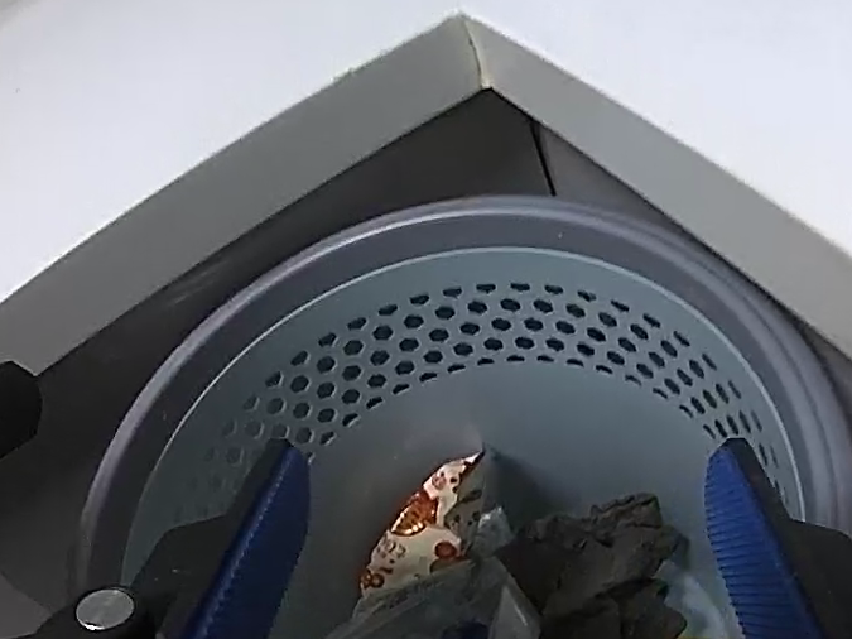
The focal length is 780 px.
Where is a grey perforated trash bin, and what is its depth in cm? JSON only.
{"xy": [576, 342], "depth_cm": 32.8}
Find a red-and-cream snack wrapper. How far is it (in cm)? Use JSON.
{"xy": [422, 542], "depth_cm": 37.5}
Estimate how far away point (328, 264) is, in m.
0.31
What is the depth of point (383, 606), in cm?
37.7
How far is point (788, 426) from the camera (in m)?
0.21
